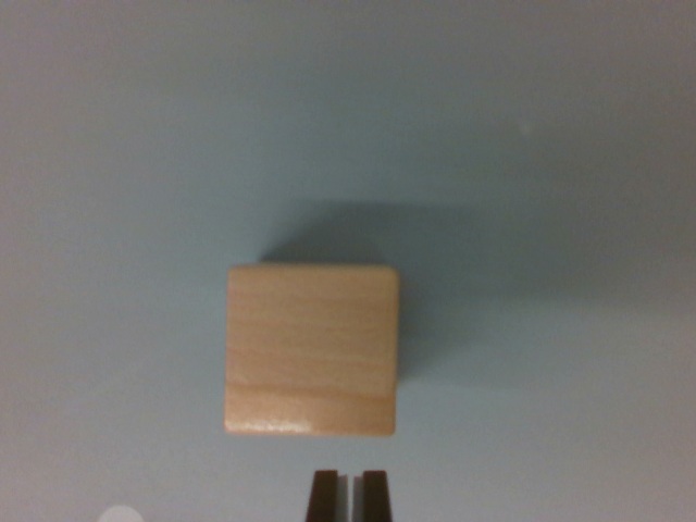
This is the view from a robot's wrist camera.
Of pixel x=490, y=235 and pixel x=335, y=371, pixel x=490, y=235 is lower.
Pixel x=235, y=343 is 1.7 inches above the table.
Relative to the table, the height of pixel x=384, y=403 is 1.7 inches.
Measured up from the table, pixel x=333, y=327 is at 1.7 inches.
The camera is 8.3 inches above the table.
